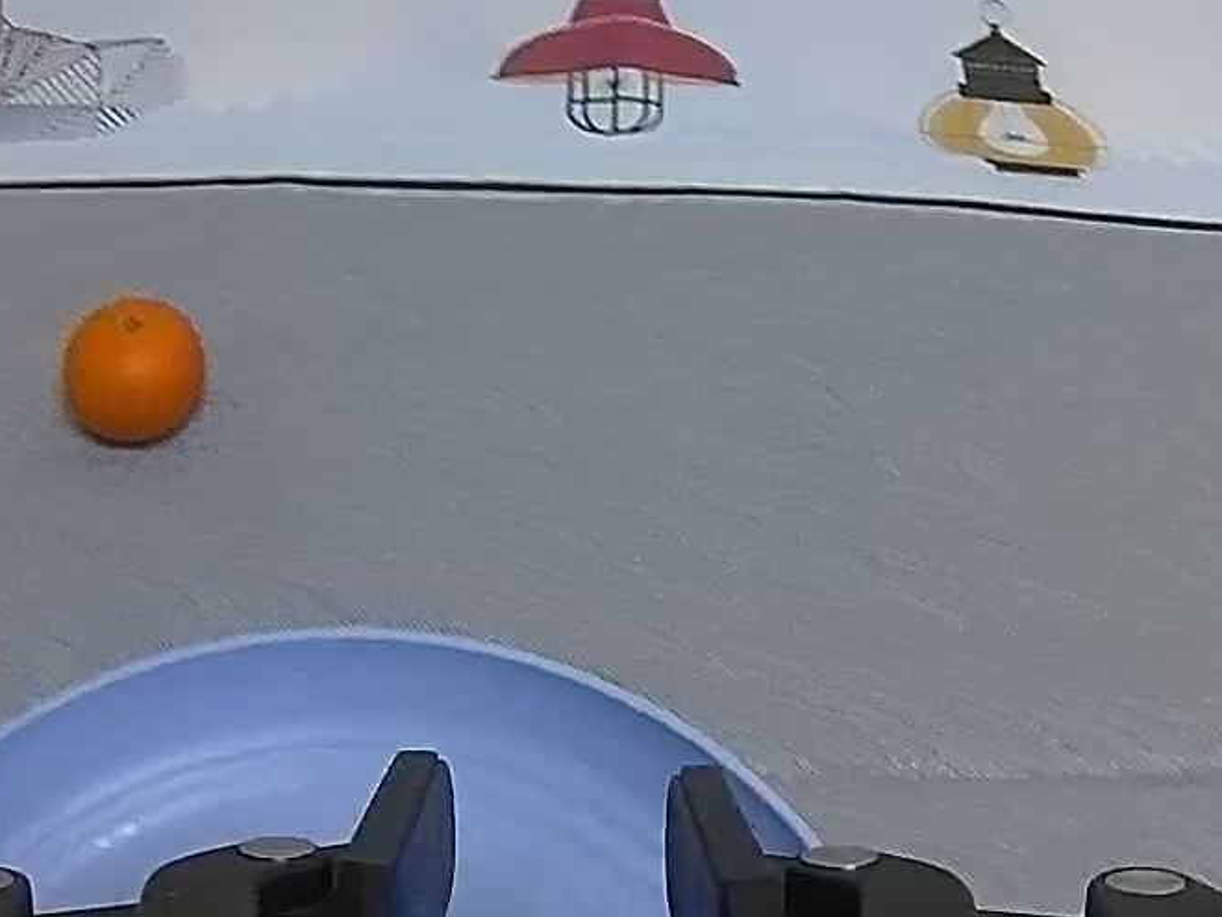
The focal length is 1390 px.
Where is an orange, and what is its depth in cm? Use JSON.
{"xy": [136, 352], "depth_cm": 34.1}
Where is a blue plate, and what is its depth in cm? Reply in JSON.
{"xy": [208, 745], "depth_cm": 26.7}
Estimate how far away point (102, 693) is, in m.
0.26
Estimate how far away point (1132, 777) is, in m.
0.28
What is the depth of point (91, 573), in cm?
31.8
